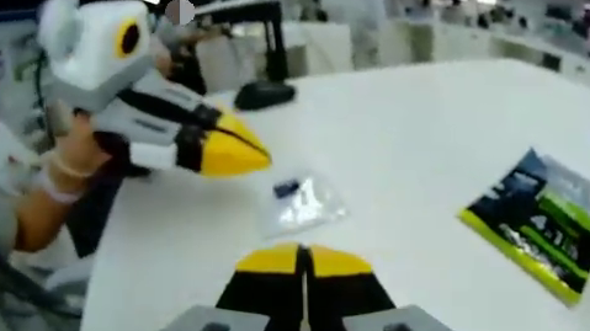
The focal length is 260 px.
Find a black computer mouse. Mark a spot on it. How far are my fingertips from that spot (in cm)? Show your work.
Where the fingertips would meet: pixel (329, 236), depth ≈ 12.8 cm
Black computer mouse: pixel (264, 94), depth ≈ 38.7 cm
Ahead = object depth - fingertip depth = 38.7 - 12.8 = 25.9 cm
Right of the fingertips ≈ -7.7 cm
Down from the fingertips ≈ -11.0 cm
Straight-line distance = √(ahead² + right² + down²) = √(25.9² + (-7.7)² + (-11.0)²) = 29.2 cm
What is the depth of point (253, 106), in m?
0.380
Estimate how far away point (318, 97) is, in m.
0.417
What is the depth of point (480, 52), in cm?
206.2
